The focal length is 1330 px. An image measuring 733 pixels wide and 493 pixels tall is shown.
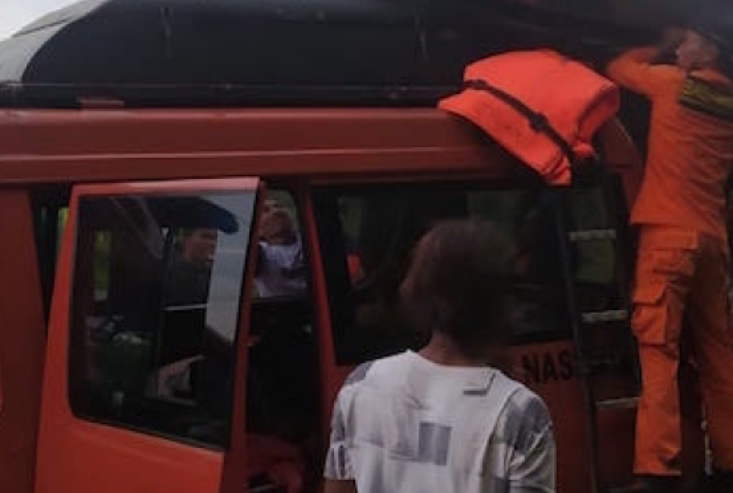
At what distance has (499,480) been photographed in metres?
2.49

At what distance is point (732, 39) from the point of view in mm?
5007

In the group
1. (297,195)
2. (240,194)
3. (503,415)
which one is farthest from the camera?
(297,195)

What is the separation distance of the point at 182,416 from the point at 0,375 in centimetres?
63

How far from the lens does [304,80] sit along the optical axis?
4641 mm

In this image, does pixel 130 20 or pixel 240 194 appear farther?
pixel 130 20

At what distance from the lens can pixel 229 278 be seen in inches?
131

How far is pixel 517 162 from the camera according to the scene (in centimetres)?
457

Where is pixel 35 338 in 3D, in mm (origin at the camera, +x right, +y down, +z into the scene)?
(-933, 257, 3777)

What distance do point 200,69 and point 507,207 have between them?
115 cm

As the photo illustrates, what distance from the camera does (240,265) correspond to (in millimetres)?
3290

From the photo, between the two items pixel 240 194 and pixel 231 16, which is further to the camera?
pixel 231 16

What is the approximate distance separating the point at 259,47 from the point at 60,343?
4.44 ft

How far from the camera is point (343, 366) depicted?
13.6ft

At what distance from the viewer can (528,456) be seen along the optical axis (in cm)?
248

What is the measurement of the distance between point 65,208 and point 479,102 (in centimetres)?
147

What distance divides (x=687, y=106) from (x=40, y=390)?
8.23 feet

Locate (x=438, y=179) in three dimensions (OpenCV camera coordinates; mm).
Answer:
(237, -223, 4419)

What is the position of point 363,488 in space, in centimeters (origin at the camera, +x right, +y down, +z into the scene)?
(-1, 46, 261)

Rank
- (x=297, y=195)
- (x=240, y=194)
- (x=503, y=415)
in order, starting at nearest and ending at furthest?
(x=503, y=415), (x=240, y=194), (x=297, y=195)

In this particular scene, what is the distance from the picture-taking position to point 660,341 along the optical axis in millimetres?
4642

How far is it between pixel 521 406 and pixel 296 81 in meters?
2.35

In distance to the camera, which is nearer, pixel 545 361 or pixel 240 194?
pixel 240 194
